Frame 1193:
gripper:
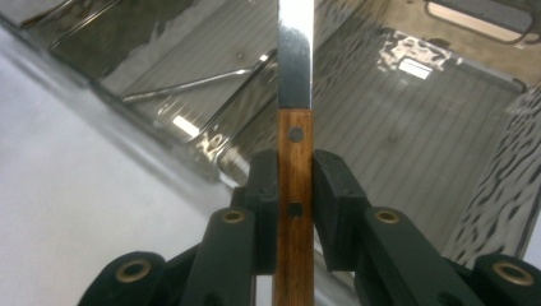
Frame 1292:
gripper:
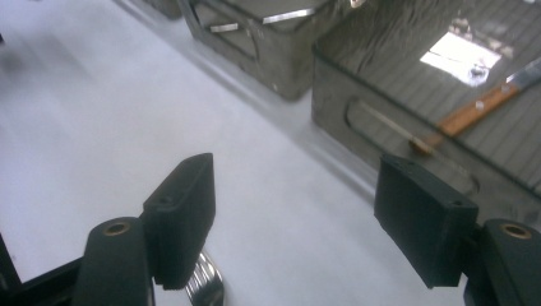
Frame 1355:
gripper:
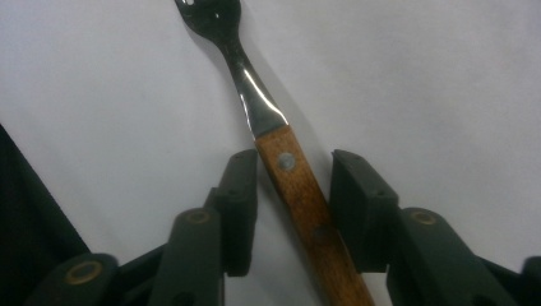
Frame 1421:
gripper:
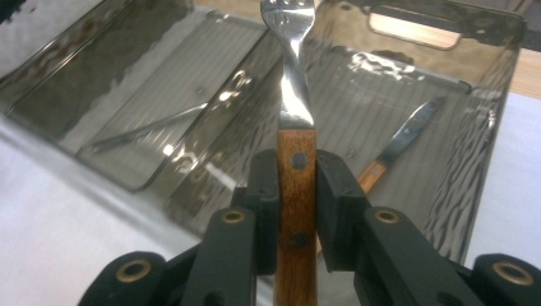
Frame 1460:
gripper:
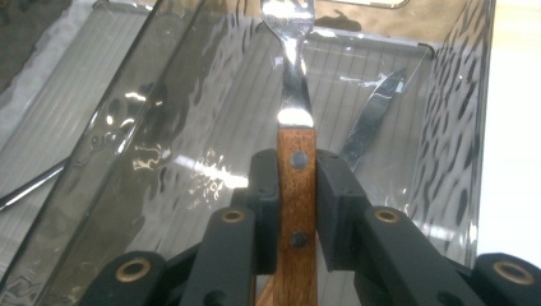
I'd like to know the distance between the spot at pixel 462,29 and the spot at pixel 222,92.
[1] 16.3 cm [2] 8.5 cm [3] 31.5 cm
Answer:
[1] 16.3 cm
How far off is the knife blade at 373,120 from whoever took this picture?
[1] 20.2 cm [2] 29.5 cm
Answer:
[1] 20.2 cm
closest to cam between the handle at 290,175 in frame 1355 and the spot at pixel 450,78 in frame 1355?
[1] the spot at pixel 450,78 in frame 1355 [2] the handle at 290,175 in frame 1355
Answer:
[2] the handle at 290,175 in frame 1355
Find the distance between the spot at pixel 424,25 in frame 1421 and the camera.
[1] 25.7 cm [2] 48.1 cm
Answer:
[1] 25.7 cm
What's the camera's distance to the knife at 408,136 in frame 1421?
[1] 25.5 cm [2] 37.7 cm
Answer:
[1] 25.5 cm
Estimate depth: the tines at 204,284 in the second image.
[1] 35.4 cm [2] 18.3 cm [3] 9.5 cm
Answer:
[2] 18.3 cm
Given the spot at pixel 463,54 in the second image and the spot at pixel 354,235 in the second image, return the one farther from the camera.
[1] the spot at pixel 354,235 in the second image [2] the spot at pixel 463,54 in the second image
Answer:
[2] the spot at pixel 463,54 in the second image
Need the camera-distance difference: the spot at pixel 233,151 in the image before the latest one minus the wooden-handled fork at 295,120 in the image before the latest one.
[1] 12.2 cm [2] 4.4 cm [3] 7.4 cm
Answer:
[1] 12.2 cm
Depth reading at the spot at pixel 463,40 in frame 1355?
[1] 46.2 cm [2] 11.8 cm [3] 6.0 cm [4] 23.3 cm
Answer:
[2] 11.8 cm
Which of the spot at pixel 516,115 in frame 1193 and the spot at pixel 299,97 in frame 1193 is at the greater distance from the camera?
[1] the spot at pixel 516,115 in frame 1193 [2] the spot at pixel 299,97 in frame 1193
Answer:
[1] the spot at pixel 516,115 in frame 1193
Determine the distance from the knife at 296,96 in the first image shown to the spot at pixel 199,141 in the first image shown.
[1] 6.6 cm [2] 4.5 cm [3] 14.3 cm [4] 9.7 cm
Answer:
[4] 9.7 cm
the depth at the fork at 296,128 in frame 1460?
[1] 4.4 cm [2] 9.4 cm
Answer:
[2] 9.4 cm
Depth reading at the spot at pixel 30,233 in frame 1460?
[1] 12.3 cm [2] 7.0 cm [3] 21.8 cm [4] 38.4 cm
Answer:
[1] 12.3 cm
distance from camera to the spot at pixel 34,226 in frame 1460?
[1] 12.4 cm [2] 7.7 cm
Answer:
[1] 12.4 cm
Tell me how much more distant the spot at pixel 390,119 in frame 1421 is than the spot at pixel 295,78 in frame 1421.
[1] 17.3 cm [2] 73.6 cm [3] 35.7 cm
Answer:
[1] 17.3 cm
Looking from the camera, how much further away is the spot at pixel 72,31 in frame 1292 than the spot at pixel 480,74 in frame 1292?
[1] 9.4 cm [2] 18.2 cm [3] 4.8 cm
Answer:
[1] 9.4 cm
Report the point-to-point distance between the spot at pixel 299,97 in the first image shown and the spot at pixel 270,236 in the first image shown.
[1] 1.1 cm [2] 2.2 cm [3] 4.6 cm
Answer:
[3] 4.6 cm
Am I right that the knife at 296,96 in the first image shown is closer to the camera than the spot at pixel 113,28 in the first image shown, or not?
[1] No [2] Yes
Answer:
[2] Yes
